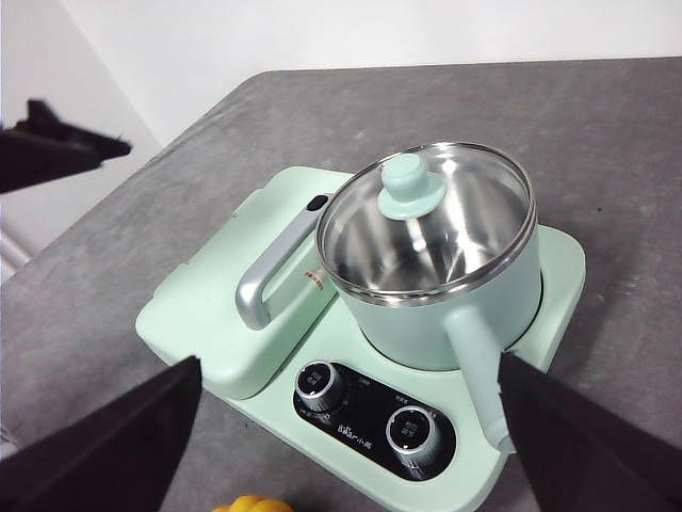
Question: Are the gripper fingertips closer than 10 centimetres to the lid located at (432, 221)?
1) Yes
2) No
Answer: 2

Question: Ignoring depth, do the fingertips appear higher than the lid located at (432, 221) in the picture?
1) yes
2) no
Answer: 2

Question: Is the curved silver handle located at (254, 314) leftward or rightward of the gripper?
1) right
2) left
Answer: 2

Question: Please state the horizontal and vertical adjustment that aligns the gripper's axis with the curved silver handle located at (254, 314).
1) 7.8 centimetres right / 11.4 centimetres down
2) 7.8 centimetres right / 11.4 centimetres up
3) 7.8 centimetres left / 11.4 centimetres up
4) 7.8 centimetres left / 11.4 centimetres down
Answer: 4

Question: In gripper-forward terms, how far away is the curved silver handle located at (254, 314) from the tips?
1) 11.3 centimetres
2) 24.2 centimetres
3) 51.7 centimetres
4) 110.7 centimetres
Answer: 2

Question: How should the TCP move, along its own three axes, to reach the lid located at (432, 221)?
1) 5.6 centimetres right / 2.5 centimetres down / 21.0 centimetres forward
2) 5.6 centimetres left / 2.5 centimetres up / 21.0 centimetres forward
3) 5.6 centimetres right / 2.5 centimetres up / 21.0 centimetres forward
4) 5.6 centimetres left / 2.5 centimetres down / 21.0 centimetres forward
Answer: 1

